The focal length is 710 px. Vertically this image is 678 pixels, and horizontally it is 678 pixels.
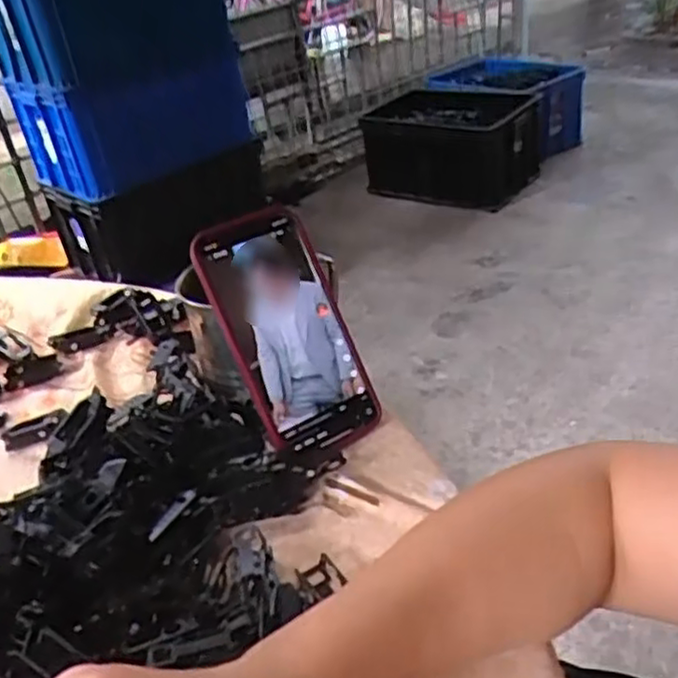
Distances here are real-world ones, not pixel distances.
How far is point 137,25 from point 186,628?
111.6 cm

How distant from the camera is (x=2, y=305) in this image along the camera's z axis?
656 millimetres

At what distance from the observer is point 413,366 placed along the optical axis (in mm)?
1658

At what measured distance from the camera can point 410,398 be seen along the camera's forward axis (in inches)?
62.08

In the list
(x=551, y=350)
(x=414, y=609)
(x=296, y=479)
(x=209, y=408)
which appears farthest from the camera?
(x=551, y=350)

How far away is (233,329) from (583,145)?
2616mm

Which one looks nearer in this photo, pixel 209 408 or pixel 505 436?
pixel 209 408

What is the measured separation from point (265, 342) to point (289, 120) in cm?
141.8

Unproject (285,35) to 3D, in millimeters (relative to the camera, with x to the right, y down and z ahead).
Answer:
(-106, -601, 1409)

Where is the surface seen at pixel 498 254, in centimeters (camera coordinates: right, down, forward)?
(44.8, -23.8, 200.3)

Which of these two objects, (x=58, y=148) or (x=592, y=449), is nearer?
(x=592, y=449)

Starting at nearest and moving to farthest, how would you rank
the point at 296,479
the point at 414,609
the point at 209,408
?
the point at 414,609
the point at 296,479
the point at 209,408

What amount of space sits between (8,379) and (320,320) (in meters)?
0.269

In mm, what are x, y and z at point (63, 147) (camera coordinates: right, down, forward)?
(-547, -380, 1412)

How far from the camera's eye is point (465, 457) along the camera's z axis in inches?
58.03

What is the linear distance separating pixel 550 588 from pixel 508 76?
6.508 ft

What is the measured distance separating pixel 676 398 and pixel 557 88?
1.369 meters

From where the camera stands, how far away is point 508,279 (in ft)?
6.243

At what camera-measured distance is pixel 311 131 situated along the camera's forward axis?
6.000 feet

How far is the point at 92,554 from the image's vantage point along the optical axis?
1.195ft

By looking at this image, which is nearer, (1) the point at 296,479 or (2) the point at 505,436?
(1) the point at 296,479

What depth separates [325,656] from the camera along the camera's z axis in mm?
263

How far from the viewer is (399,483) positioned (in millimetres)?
437
